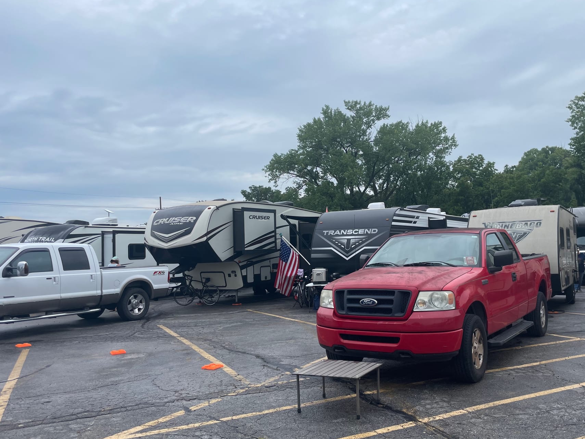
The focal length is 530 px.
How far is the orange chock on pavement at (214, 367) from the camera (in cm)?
762.9
